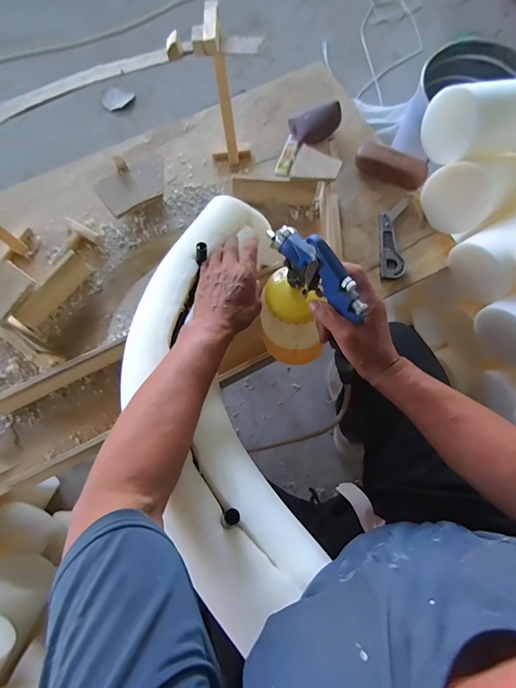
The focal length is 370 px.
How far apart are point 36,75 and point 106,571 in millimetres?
1642

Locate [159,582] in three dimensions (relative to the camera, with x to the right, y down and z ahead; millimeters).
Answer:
(-68, 164, 255)

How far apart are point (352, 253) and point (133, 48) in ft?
4.023

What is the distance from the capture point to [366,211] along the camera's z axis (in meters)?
0.798

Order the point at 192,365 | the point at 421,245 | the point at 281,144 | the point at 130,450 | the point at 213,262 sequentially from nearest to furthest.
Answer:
1. the point at 130,450
2. the point at 192,365
3. the point at 213,262
4. the point at 421,245
5. the point at 281,144

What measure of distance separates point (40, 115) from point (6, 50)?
47.9cm

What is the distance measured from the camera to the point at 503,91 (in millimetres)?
639

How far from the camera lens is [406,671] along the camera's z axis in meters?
0.191

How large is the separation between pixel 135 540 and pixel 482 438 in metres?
0.358

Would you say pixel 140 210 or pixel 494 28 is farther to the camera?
pixel 494 28

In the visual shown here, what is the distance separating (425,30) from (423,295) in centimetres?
117.3

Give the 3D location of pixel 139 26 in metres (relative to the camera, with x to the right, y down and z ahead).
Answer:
(-0.421, -1.120, 1.310)

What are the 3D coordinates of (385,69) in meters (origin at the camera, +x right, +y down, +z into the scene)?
(0.465, -1.000, 1.350)

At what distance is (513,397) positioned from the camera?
29.61 inches

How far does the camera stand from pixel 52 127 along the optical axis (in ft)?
4.221

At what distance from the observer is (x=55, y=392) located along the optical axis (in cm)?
70.3

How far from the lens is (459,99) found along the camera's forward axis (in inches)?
26.05

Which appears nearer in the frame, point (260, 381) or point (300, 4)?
point (260, 381)

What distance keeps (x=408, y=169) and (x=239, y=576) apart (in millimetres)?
799

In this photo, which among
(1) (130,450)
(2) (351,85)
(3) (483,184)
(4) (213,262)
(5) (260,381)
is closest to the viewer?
(1) (130,450)

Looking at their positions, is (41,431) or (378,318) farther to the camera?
(41,431)

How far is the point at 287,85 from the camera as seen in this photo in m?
0.887

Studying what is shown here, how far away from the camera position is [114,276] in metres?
0.772
